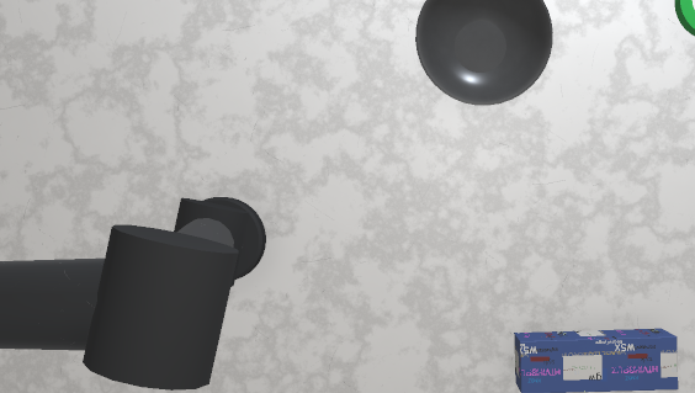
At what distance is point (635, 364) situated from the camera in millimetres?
1071

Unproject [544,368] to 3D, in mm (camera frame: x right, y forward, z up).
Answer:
(266, 1083, -233)

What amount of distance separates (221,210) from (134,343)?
1.643ft

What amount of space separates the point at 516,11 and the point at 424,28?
0.134 meters

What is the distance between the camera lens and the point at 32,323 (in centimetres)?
62.0

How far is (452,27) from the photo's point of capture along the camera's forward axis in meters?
1.163

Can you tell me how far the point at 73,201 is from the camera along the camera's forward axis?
1.220 m

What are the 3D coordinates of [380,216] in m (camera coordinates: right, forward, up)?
(0.047, 1.178, -0.029)

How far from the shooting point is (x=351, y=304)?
46.51 inches

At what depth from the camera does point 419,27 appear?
3.638ft

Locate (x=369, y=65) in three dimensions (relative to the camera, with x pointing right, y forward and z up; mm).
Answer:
(32, 1181, 187)

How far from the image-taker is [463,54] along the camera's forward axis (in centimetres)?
116.5

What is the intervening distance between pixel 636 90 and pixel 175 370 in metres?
0.826

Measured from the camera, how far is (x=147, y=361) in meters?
0.567

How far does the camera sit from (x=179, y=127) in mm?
1206
